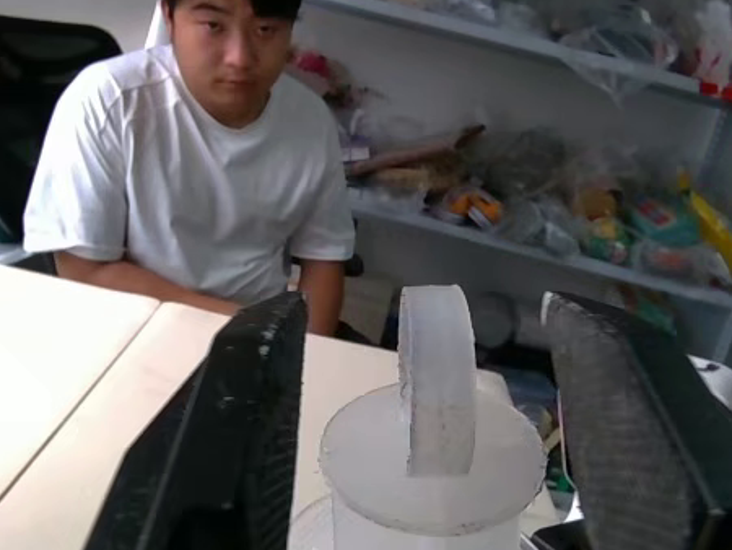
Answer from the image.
* **can see the white T-shirt:** yes
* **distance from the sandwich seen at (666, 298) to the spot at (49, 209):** sandwich not visible
